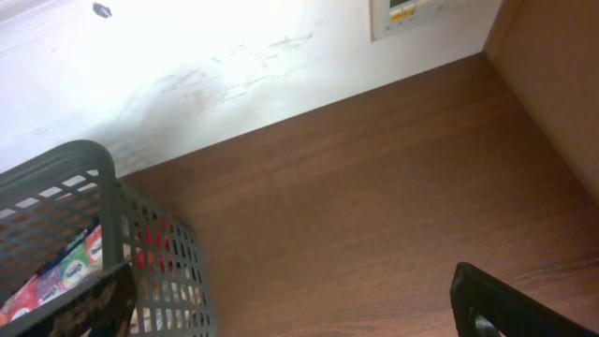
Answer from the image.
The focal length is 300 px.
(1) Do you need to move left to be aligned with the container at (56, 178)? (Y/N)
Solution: Y
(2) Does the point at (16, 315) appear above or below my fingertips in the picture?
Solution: below
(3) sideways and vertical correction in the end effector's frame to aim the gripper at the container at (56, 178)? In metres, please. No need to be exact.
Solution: left: 0.31; down: 0.10
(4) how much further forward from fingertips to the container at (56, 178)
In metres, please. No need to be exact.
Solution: 0.27
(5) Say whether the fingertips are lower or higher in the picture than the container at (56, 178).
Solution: lower
